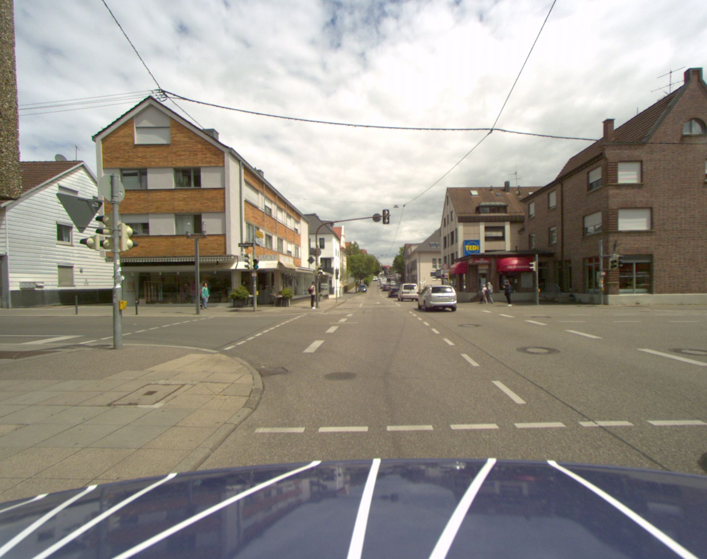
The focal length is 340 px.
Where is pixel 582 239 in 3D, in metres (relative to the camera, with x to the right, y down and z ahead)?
(16.32, -2.83, 23.05)

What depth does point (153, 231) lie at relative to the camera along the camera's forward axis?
71.2ft

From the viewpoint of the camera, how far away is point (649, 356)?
6909mm

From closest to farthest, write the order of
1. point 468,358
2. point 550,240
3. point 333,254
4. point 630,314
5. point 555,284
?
point 468,358, point 630,314, point 555,284, point 550,240, point 333,254

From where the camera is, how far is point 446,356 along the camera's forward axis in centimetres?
748

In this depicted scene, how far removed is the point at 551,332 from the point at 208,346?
406 inches

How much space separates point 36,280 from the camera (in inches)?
892

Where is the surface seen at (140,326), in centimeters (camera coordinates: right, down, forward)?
(-827, 186, 1399)

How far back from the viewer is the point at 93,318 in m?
17.4

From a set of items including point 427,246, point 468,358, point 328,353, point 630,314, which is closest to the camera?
point 468,358

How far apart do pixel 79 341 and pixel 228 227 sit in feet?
38.4

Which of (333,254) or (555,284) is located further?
(333,254)

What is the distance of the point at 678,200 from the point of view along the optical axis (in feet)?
64.8

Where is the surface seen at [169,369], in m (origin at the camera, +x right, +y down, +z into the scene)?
(-3.45, 1.72, 6.71)

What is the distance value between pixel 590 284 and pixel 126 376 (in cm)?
3135

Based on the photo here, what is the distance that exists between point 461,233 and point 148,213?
33711 millimetres

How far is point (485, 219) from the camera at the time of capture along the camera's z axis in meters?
42.4

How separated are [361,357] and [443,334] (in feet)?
12.7

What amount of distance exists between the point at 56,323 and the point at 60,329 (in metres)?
2.42

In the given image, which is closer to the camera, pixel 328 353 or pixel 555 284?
pixel 328 353

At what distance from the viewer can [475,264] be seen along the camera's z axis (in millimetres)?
28022

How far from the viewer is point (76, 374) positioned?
20.8 feet

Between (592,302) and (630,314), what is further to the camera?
(592,302)
